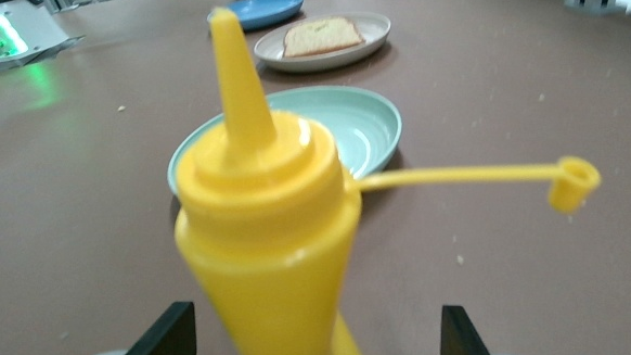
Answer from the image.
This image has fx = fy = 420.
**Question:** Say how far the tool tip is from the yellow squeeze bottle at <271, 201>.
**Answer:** 98 millimeters

